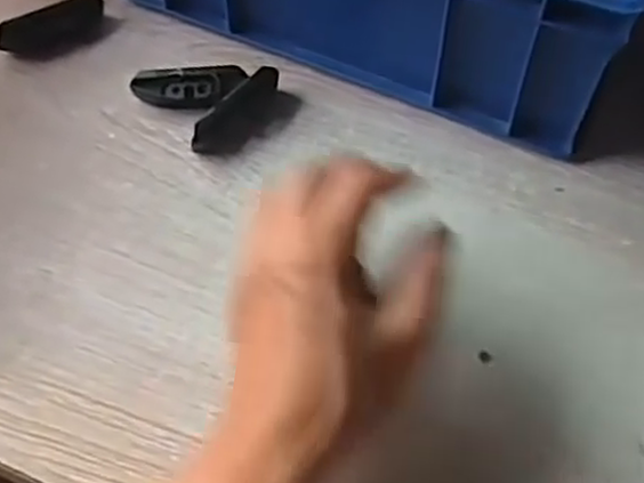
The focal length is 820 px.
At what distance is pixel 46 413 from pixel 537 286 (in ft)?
0.845

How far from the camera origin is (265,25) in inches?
20.67

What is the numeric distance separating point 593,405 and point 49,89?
14.54 inches

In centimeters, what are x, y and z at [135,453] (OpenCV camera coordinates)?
(-8.7, 9.7, 39.9)

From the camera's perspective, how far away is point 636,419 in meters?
0.408

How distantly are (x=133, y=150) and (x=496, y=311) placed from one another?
23.0cm

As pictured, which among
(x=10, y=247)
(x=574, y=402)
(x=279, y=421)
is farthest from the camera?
(x=10, y=247)

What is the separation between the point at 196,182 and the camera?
0.479m

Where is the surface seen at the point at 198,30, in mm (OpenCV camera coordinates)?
(-83, -143, 542)

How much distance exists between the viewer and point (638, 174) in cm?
48.8

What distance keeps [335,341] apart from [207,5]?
0.937 feet

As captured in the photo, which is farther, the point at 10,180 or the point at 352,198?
the point at 10,180

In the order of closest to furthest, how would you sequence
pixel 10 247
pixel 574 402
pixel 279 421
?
pixel 279 421, pixel 574 402, pixel 10 247

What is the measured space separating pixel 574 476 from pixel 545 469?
13mm

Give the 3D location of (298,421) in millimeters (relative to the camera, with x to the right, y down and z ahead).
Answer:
(-9, 67, 324)

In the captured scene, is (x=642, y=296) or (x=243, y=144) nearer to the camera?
(x=642, y=296)

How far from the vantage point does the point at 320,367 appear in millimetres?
328

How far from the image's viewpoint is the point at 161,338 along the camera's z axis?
42.8 centimetres

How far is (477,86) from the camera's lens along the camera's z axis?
18.69 inches

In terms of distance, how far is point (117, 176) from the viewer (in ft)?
1.577

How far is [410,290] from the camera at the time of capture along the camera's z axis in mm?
350

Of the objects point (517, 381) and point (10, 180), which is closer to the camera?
point (517, 381)

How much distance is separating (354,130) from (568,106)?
12.8 centimetres
